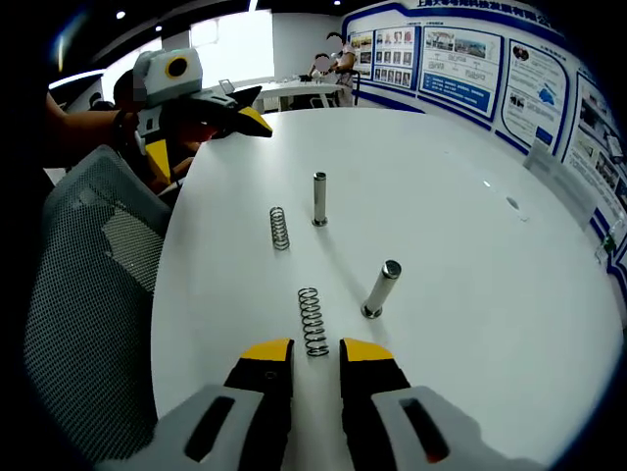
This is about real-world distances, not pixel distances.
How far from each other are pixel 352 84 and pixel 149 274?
2744 mm

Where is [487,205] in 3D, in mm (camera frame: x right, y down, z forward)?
(290, -63, 260)

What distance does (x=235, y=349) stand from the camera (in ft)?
0.427

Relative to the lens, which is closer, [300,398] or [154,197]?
[300,398]

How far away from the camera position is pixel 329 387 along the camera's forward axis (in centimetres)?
11.4

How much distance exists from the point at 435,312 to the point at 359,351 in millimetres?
105

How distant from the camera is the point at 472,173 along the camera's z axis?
13.49 inches

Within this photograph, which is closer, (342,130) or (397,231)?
(397,231)

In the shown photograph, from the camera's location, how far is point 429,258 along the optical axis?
0.615 ft

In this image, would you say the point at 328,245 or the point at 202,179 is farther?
the point at 202,179

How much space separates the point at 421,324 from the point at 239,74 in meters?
4.773

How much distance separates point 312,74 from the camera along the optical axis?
2.420m

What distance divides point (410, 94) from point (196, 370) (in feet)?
10.889

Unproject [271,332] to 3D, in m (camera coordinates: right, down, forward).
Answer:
(-0.034, 0.067, 0.142)

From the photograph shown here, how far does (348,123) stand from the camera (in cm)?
51.3

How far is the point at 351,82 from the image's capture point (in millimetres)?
1954

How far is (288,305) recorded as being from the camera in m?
0.157

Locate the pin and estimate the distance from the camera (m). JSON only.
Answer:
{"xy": [380, 288], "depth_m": 0.121}
